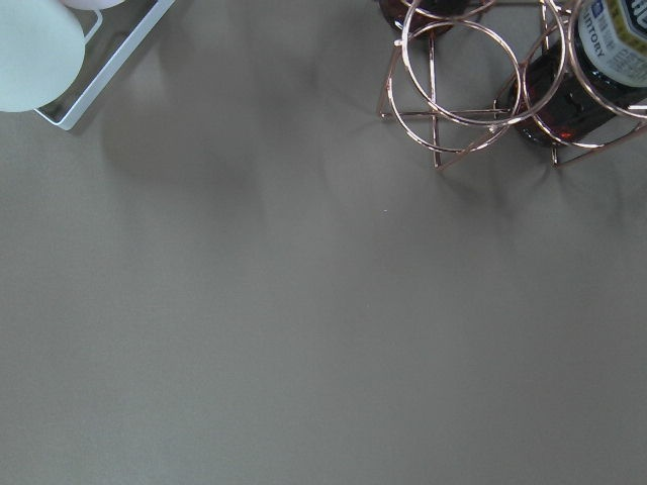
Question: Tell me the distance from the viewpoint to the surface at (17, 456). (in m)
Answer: Somewhere near 0.354 meters.

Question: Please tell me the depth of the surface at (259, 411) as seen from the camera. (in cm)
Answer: About 35.6 centimeters.

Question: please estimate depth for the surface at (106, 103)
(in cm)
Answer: I'd say 36.7 centimeters.

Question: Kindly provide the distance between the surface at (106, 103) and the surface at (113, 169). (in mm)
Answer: Straight line: 52 millimeters.

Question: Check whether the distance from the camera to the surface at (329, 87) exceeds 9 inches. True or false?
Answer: true

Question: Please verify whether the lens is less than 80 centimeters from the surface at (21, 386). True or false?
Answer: true

